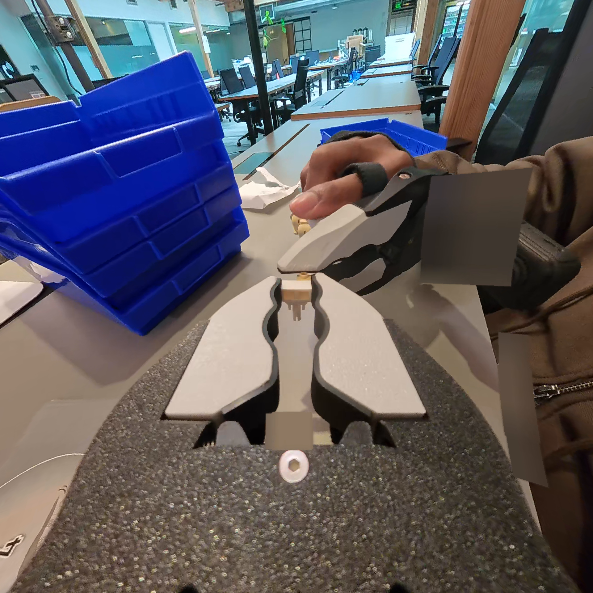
Query: What's the z-distance of the tiny tan stud @ <303, 275> from the camera? Tell me briefly.
Result: That's 0.143 m.
Query: How much distance lies between the spot at pixel <198, 132> and the grey table @ <96, 353>, point to point? Tell me briefly.
Result: They're about 0.263 m apart.
Query: Estimate how far from the lens the spot at pixel <547, 314> is. Tell me briefly.
Result: Its depth is about 0.220 m.
